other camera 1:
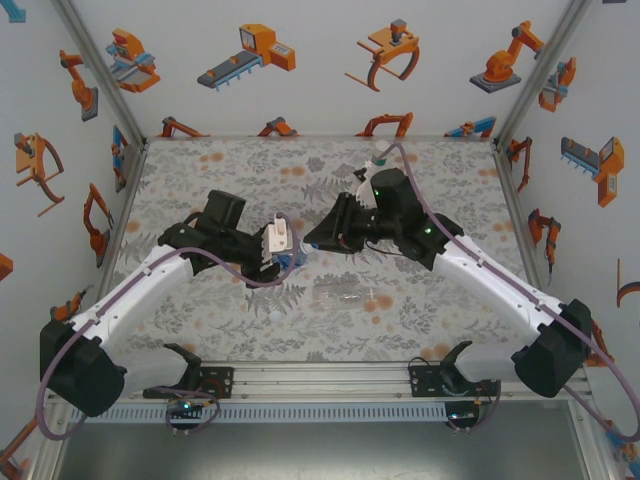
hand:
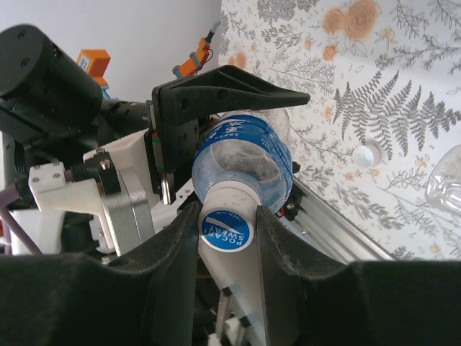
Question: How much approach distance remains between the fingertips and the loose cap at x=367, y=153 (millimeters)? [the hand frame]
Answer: 173

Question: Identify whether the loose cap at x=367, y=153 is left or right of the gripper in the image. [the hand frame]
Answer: right

